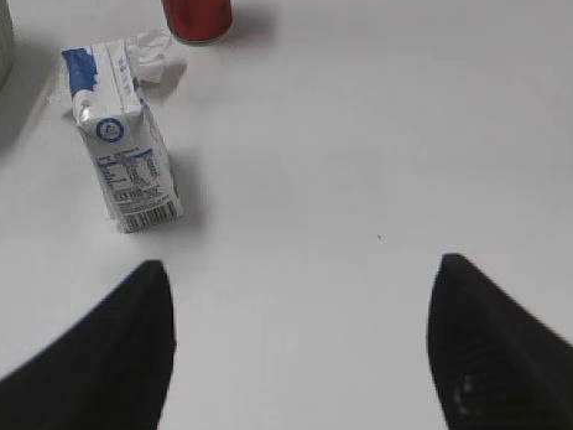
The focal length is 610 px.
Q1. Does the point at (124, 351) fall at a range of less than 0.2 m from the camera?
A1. Yes

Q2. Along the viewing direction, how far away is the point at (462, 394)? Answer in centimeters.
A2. About 10.4 cm

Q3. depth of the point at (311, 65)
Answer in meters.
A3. About 0.462 m

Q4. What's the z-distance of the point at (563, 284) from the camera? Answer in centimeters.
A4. About 35.0 cm

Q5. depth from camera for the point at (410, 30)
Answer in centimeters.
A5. About 47.9 cm

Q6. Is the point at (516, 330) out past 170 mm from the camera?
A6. No

